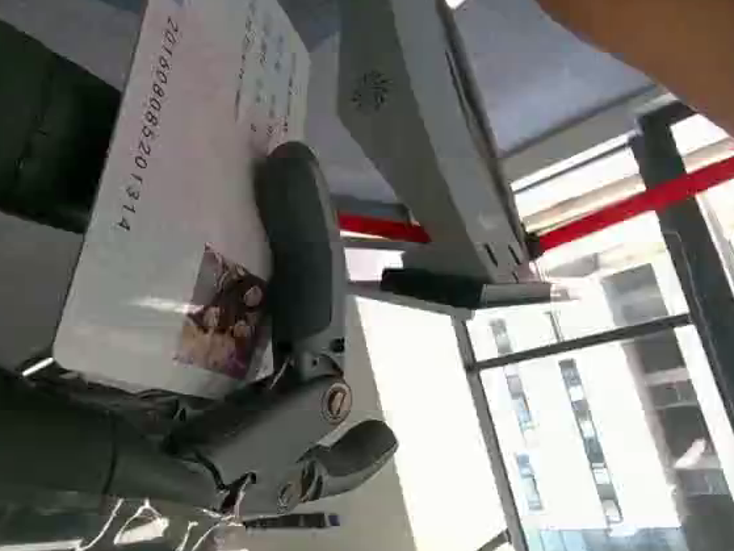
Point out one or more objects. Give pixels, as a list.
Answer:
- card (181, 192)

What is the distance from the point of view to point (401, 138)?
120.8 centimetres

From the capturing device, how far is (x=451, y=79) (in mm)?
1258

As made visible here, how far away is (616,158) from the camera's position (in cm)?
322.4

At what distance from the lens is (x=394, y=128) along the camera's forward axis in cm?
122.2

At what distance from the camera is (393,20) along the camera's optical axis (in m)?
1.204

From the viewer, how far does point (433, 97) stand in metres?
1.197

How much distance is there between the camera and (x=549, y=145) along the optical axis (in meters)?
3.338

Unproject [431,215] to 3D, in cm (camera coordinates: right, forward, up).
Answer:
(12.3, 115.7, 12.0)

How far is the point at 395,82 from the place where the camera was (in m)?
1.210
